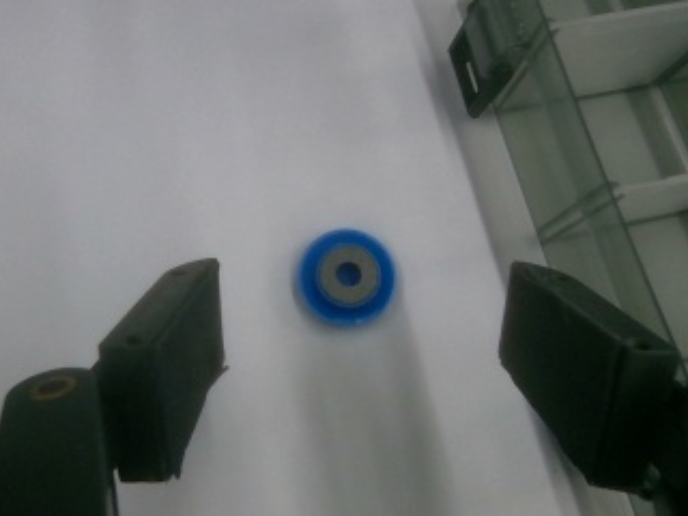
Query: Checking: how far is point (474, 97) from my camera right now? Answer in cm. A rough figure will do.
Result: about 16 cm
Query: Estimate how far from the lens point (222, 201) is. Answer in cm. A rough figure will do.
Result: about 15 cm
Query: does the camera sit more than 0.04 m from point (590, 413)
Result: yes
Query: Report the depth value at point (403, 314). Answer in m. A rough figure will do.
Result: about 0.15 m
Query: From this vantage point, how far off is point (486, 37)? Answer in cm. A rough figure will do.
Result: about 14 cm
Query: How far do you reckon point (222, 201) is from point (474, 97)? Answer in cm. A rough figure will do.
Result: about 9 cm
